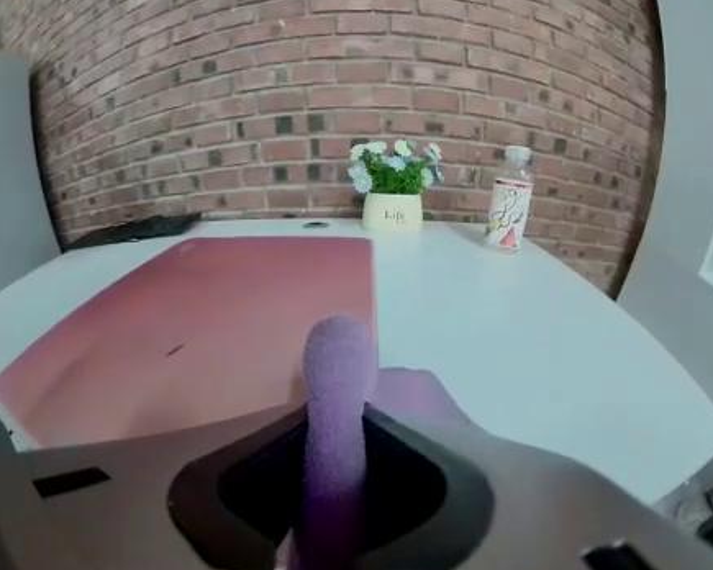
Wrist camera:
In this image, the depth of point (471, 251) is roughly 16.3 inches.
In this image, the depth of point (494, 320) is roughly 9.5 inches.
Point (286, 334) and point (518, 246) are 16.4 inches apart.
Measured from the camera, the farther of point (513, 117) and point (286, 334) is point (513, 117).
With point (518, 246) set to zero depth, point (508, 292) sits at -4.4 inches.
